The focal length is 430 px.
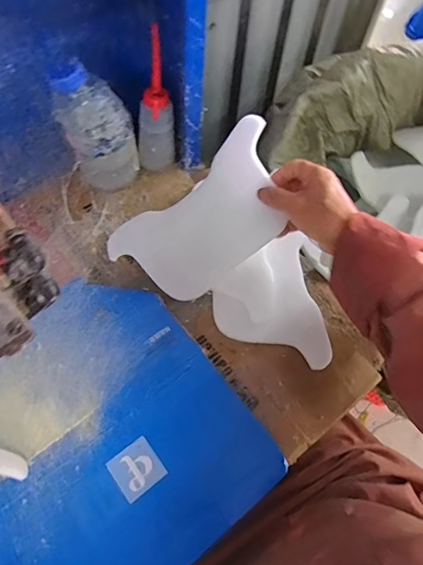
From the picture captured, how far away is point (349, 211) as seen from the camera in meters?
0.432

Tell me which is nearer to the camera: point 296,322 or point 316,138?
point 296,322

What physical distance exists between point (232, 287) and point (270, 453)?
0.195 meters

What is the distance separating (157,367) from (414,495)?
1.056 feet

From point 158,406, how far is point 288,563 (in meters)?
0.194

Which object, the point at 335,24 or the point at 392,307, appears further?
the point at 335,24

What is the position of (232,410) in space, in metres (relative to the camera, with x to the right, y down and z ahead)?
(0.023, 0.141, 0.473)

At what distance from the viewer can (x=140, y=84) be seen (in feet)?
1.881

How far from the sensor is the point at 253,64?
82.2 centimetres

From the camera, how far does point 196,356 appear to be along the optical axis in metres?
0.497

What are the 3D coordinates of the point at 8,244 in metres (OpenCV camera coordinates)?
(-0.106, -0.020, 0.225)

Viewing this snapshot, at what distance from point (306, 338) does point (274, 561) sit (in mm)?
231

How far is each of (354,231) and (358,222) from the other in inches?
0.42

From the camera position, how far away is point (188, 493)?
0.433m

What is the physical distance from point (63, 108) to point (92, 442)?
37.1 cm

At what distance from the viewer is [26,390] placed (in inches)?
18.51

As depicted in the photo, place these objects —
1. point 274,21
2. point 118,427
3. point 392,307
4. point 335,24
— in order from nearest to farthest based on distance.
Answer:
point 392,307
point 118,427
point 274,21
point 335,24

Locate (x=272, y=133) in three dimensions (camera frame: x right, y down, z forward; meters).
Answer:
(0.089, -0.218, 0.633)

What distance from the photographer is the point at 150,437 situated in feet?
1.491

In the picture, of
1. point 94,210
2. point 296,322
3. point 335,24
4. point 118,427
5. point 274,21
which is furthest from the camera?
point 335,24

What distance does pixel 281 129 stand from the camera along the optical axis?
626 mm

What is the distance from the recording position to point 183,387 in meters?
0.480

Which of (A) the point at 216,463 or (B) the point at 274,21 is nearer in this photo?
(A) the point at 216,463
